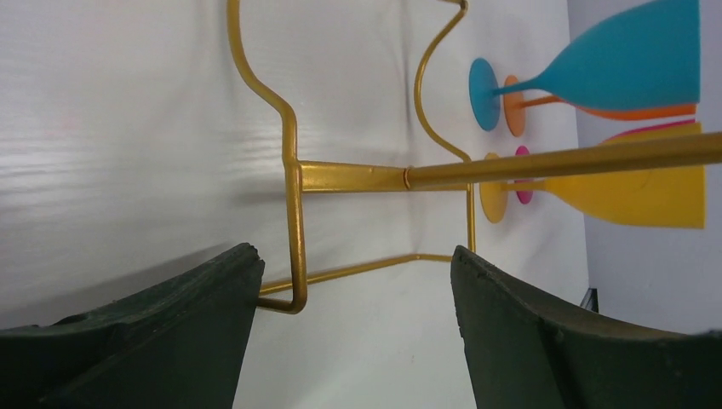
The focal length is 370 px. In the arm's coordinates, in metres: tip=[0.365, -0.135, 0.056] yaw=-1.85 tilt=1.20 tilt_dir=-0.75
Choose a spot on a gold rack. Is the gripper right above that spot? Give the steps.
Gold rack: pixel (696, 149)
Where the gripper would land: (277, 247)
Error right in the picture ≈ 0.086 m
Error up in the picture ≈ 0.040 m
Picture right, in the arm's axes = (cos(yaw), sin(yaw)) = (cos(-1.85), sin(-1.85)) = (-0.276, -0.961)
Picture up, in the arm's axes = (-sin(yaw), cos(yaw)) = (0.961, -0.276)
Move = error right × picture right + error up × picture up = 0.086 × (-0.276, -0.961) + 0.040 × (0.961, -0.276) = (0.015, -0.094) m
Target = tip + move = (0.365, -0.135) + (0.015, -0.094) = (0.380, -0.229) m
Distance to move = √(0.015² + (-0.094)²) = 0.095 m
Lined up (within 0.02 m)? 0.095 ≥ 0.02, so no
